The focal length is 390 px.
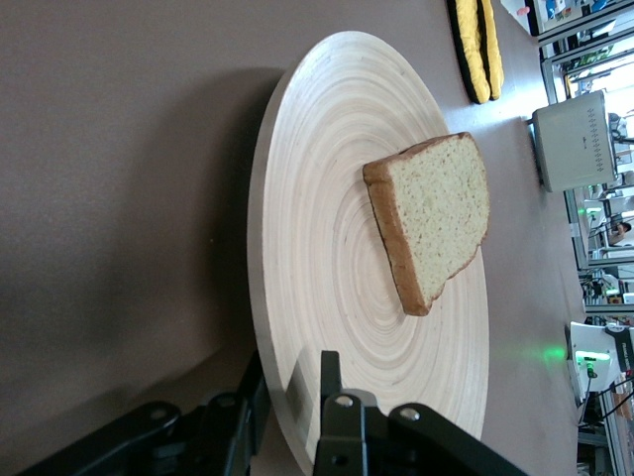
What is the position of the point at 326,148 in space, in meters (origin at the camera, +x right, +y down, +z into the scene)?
(0.003, -0.052, 0.214)

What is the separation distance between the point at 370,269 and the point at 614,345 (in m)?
1.154

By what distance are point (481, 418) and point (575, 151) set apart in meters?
1.016

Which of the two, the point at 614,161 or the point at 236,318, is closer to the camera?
the point at 236,318

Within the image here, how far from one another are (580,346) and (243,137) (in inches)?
49.56

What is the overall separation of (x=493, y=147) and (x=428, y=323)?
0.487 m

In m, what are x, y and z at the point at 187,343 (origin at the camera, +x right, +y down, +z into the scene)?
(-0.056, 0.042, 0.160)

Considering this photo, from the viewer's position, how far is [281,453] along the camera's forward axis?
0.193 meters

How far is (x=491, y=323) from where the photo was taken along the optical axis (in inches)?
20.45

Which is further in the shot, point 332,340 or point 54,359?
point 332,340

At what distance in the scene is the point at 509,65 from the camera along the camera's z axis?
96.0 cm

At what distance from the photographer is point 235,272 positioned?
0.186 m

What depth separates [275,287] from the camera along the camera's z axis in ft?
0.465

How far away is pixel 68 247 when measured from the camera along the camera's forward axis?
13.0cm

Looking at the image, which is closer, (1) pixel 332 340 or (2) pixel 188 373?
(2) pixel 188 373

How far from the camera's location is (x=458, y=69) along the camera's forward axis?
56.2 cm

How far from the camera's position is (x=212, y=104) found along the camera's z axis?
0.189 meters

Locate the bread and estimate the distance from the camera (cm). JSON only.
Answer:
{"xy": [435, 212], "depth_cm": 29.3}
